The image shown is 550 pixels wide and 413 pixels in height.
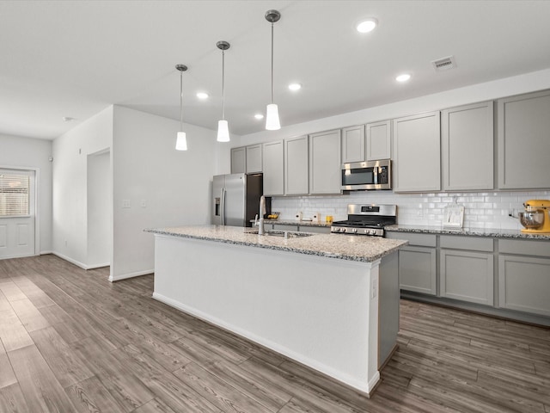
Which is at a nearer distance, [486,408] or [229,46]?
[486,408]

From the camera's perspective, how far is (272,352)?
229 centimetres

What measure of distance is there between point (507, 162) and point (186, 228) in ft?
12.0

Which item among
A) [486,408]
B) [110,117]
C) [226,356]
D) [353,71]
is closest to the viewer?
[486,408]

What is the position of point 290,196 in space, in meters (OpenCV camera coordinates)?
(0.29, -0.18, 5.24)

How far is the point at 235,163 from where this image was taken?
584cm

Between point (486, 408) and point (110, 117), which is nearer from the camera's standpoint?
point (486, 408)

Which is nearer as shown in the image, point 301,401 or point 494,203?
point 301,401

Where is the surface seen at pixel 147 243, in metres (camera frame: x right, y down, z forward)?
(-2.07, 0.59, 4.69)

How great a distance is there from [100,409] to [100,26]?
2.78 meters

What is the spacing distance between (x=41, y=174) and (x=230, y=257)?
20.6 ft

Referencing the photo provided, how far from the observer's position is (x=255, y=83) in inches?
136

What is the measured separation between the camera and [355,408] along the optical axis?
1.68 meters

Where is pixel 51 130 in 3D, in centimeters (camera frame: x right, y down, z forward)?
(-445, -151, 575)

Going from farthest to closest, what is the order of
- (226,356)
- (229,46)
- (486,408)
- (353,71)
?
1. (353,71)
2. (229,46)
3. (226,356)
4. (486,408)

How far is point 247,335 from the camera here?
2498 millimetres

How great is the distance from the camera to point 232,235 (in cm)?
269

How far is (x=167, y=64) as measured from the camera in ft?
9.87

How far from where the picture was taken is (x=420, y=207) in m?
3.94

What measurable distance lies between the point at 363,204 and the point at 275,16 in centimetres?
295

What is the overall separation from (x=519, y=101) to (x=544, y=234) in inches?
55.9

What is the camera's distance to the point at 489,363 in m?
2.14

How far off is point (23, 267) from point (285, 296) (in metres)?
5.63
